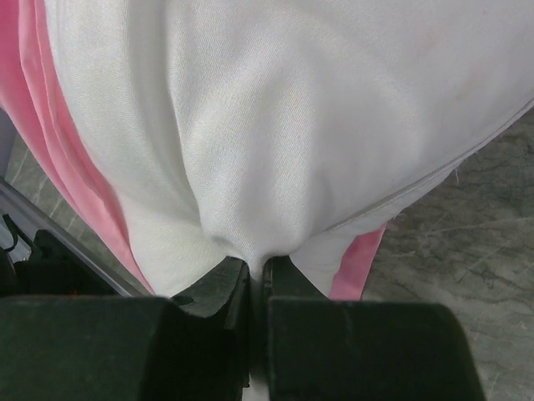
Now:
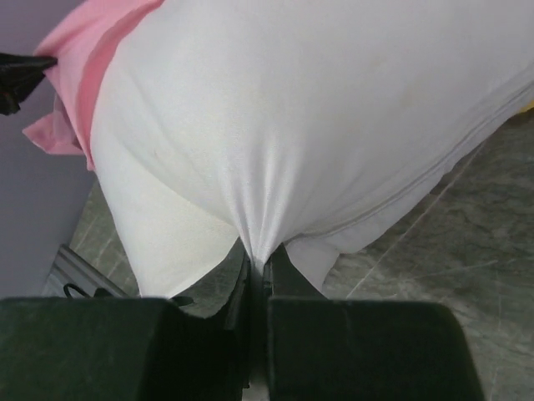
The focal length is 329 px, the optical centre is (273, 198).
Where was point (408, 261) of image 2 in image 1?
[434, 208]
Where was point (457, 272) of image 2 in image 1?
[506, 225]
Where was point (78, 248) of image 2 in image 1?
[15, 181]
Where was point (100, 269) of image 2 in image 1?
[41, 206]
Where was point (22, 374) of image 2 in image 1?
on the gripper
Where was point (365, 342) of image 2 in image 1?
on the gripper
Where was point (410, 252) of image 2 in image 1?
[438, 195]
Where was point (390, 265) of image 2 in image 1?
[407, 212]
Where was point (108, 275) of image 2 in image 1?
[51, 214]
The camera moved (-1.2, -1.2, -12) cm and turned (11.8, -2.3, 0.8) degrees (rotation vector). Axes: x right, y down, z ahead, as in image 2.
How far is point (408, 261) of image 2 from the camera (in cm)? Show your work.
Same point in image 1: (434, 208)
Lens distortion: small
With the camera's turn undone = (434, 208) rotated by (-11.8, 2.3, -0.8) degrees = (456, 276)
Parallax in x = 456 - 408 = 48 px
Pixels from centre = 456 - 273 = 183 px
Depth = (focal length · move right - pixels from centre · move ahead) / parallax = (329 · (-1.2) - 183 · (-12)) / 48 = (-394.8 - (-2196)) / 48 = 1801.2 / 48 = 37.5 cm
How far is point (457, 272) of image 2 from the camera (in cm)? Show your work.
Same point in image 1: (506, 225)
Lens distortion: small
With the camera's turn undone = (506, 225) rotated by (-11.8, 2.3, -0.8) degrees = (537, 294)
Parallax in x = 537 - 457 = 80 px
Pixels from centre = 537 - 273 = 264 px
Depth = (focal length · move right - pixels from centre · move ahead) / parallax = (329 · (-1.2) - 264 · (-12)) / 80 = (-394.8 - (-3168)) / 80 = 2773.2 / 80 = 34.7 cm
